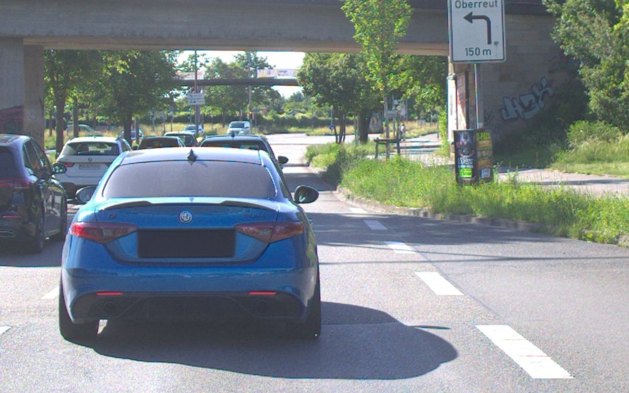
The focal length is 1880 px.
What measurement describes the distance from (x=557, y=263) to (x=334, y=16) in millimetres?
43082

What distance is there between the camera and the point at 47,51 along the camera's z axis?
62863 mm

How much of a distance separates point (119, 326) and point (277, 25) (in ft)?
166

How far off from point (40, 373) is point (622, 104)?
51.0 m

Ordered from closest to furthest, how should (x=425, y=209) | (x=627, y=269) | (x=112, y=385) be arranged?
1. (x=112, y=385)
2. (x=627, y=269)
3. (x=425, y=209)

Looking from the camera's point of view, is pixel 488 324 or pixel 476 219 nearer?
pixel 488 324

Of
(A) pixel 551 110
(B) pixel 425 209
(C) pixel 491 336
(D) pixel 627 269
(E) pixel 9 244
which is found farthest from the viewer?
(A) pixel 551 110

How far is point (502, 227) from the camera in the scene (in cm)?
2964

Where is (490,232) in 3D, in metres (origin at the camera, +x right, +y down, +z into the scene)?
(2.65, 0.54, 28.36)

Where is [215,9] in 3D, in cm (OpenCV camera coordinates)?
(-320, -601, 6090)

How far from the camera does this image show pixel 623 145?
57.1m

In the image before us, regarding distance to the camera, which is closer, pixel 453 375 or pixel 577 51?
pixel 453 375

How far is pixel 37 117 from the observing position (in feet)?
190

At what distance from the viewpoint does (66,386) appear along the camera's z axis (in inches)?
454

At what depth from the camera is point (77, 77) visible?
257ft

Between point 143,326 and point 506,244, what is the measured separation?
1363 centimetres

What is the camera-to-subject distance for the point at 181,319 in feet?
40.8

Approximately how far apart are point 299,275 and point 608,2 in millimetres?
54833

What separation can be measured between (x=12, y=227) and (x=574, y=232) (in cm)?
860

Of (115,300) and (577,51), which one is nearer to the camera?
(115,300)

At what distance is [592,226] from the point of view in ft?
86.2

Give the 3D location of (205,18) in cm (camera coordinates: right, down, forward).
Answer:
(-352, -572, 6078)

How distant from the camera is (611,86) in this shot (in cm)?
6232
